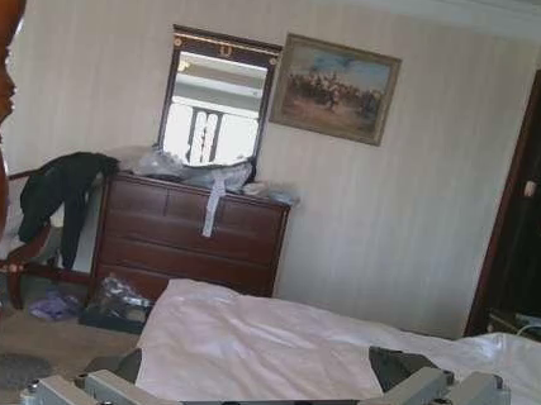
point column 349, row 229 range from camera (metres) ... 3.73
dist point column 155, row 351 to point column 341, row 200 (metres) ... 2.78
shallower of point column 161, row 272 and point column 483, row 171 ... point column 161, row 272
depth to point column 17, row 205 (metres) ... 2.88
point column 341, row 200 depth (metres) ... 3.71
